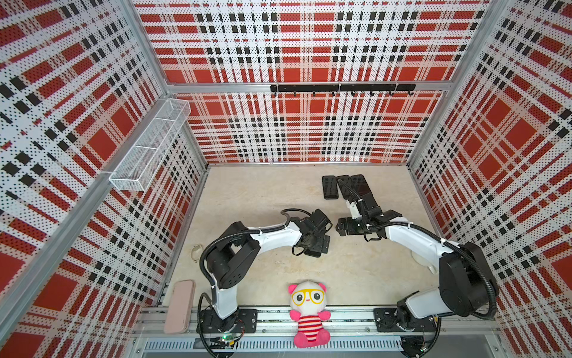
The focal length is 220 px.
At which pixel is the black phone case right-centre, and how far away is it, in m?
(346, 185), 1.121 m
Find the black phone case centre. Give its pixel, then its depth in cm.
(329, 182), 113.1 cm
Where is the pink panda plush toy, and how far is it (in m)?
(308, 298), 0.722 m
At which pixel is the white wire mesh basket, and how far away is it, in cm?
(135, 172), 69.3 cm
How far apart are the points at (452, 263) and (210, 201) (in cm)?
98.5
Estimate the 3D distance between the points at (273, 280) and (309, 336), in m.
0.24
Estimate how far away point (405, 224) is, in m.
0.58
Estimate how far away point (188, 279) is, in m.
0.83
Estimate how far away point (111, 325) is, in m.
0.66
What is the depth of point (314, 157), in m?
1.27
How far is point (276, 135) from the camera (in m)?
1.15
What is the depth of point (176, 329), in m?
0.71
